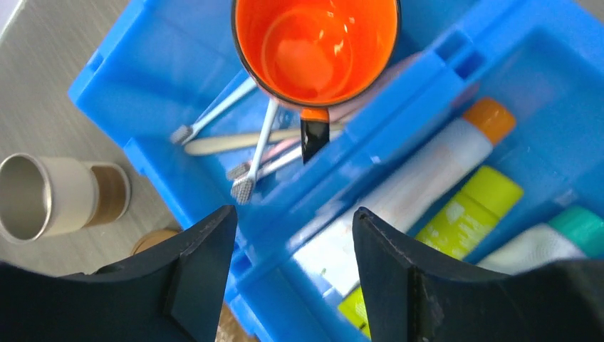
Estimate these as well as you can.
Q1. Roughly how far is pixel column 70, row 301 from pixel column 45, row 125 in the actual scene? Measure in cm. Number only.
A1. 43.4

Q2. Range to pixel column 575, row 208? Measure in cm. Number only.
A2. 18.2

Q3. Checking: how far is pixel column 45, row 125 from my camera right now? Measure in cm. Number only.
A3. 37.3

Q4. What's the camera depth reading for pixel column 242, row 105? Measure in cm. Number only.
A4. 27.6

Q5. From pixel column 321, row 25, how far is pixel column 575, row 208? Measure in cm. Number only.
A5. 19.9

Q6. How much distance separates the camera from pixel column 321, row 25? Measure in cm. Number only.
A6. 21.7

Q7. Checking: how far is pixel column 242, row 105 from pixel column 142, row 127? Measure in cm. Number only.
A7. 8.5

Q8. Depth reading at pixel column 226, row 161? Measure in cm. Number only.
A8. 28.3

